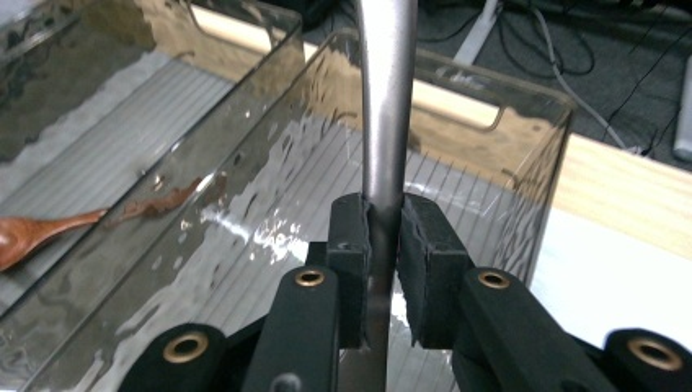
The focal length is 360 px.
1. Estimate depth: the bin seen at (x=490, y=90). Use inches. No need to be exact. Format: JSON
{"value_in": 9}
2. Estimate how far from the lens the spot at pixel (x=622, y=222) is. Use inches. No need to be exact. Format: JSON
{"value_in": 10}
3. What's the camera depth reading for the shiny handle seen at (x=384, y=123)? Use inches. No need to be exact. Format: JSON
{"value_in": 3}
